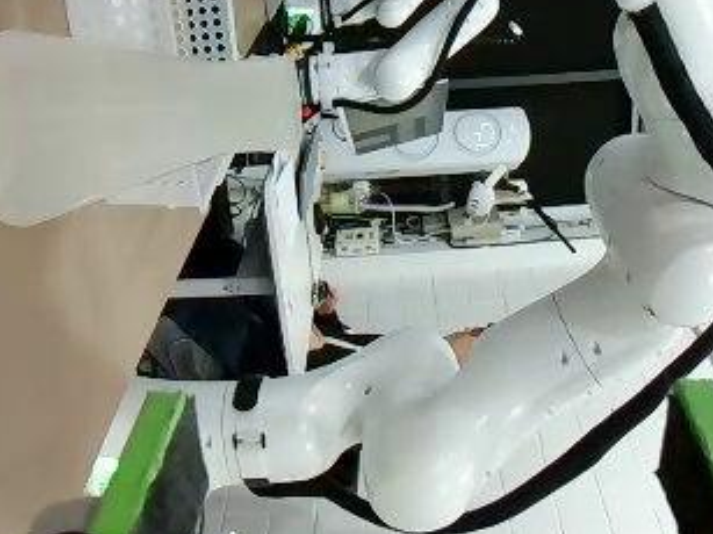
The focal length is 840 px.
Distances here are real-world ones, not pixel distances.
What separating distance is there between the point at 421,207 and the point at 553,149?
860 mm

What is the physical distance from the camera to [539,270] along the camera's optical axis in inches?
190.91

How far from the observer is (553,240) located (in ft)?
16.674

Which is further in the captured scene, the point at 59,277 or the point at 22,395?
the point at 59,277

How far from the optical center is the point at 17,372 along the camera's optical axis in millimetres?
437

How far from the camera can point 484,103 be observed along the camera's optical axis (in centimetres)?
468.7

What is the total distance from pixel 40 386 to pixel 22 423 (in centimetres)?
3.4

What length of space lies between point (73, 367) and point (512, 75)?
435.3 centimetres

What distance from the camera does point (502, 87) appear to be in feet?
15.154

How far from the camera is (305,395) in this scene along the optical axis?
33.42 inches

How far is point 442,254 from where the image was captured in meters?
5.052

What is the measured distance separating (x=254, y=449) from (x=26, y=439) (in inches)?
15.79

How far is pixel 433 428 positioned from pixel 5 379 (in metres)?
0.438

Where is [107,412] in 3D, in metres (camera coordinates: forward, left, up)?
(0.566, 0.173, -0.103)

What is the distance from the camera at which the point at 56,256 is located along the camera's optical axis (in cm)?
50.1

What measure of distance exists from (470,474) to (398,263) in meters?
4.215

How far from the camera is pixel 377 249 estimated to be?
509.2cm

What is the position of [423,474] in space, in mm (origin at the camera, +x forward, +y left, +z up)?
(755, -59, -191)

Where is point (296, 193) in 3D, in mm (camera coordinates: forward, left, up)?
(2252, 163, 194)
